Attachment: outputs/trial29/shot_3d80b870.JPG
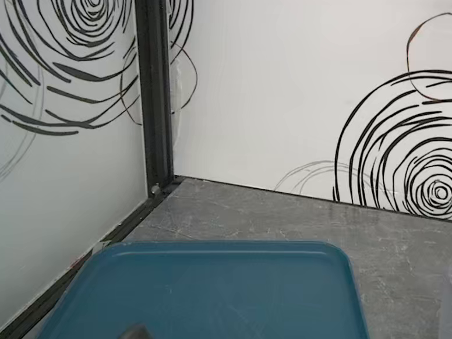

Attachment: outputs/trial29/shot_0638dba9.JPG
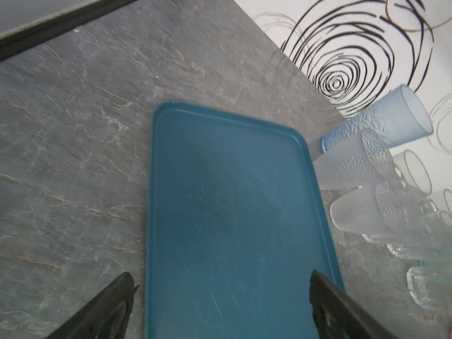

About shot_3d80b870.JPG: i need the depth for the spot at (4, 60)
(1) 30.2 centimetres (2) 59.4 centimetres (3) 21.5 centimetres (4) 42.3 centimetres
(4) 42.3 centimetres
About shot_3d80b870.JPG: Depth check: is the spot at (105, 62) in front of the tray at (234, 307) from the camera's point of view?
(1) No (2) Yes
(1) No
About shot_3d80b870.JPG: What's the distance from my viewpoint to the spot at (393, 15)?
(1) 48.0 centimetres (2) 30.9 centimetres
(1) 48.0 centimetres
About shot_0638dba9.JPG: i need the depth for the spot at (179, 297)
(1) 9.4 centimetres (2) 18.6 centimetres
(2) 18.6 centimetres
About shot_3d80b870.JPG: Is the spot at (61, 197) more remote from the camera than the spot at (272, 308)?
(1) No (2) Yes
(2) Yes
